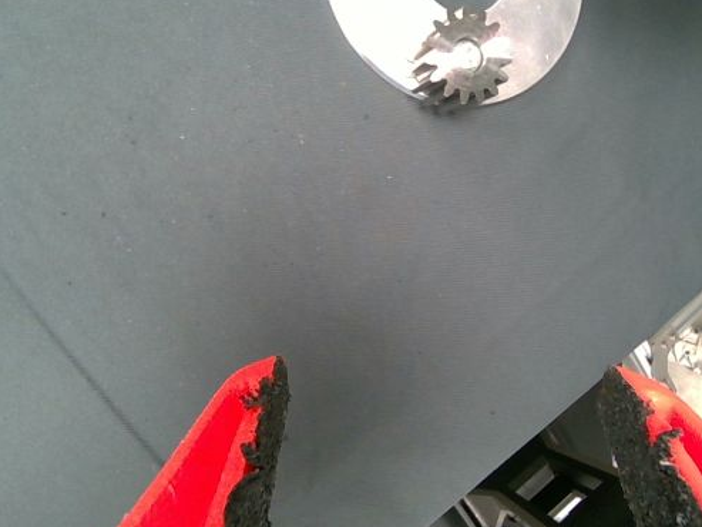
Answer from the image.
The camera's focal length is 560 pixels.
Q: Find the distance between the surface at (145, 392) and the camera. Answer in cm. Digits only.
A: 24.5
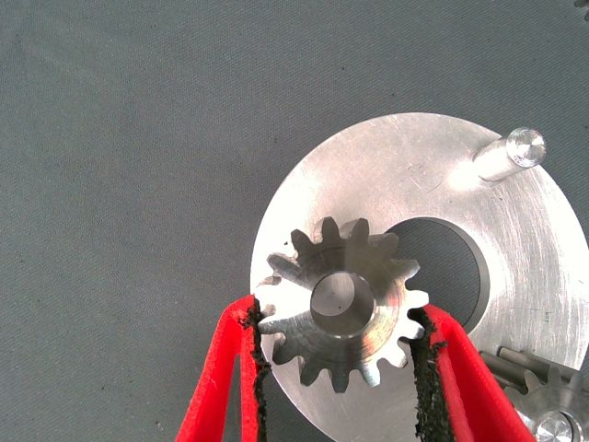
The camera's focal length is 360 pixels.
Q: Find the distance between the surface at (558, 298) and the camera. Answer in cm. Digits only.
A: 13.4
